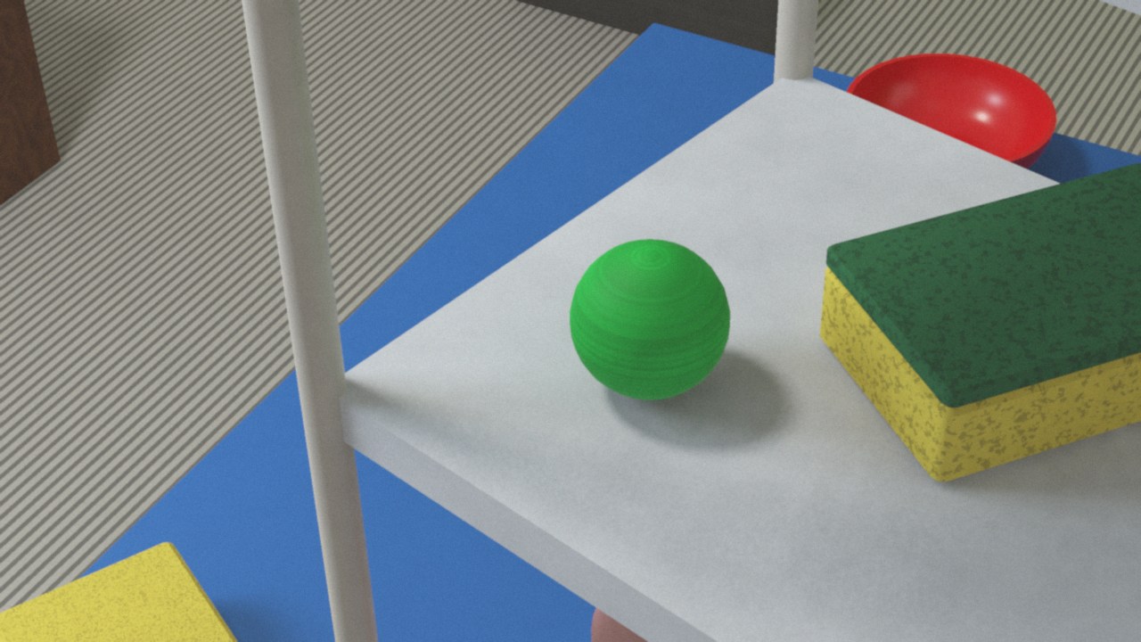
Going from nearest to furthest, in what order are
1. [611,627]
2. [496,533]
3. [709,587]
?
1. [709,587]
2. [496,533]
3. [611,627]

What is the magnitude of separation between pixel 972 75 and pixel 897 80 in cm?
4.0

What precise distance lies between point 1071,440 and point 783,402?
0.07m

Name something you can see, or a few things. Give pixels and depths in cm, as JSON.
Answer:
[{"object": "ball", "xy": [650, 319], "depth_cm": 48.0}]

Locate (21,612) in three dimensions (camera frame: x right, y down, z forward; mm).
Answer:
(-206, 109, 709)

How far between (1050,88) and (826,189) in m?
1.77

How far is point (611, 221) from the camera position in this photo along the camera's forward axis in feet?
1.88

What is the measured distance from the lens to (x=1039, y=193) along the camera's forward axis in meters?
0.52

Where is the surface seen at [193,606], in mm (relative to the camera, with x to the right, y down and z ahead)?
(-142, 107, 709)

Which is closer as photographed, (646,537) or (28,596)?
(646,537)

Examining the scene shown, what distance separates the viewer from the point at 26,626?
0.70m

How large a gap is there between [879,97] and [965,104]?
4.8cm

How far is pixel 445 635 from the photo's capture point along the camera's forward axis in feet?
2.44

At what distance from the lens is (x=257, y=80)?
44.8 cm

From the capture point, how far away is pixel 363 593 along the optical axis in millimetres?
561

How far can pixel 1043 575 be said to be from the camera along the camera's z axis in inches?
18.00

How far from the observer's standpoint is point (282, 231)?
1.558ft

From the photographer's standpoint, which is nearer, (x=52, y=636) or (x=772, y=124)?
(x=772, y=124)
